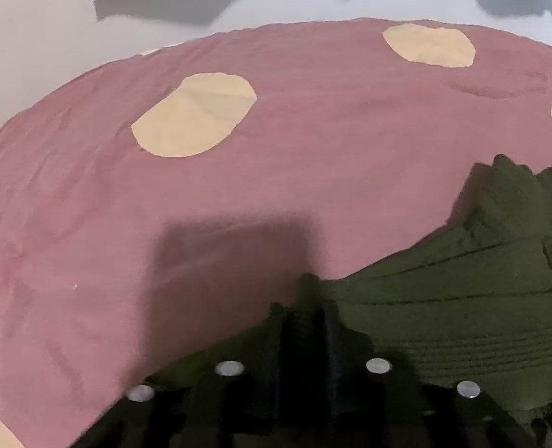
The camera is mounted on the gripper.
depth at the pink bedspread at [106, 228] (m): 0.174
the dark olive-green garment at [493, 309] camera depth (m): 0.100
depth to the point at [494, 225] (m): 0.118
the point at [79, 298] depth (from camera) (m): 0.150
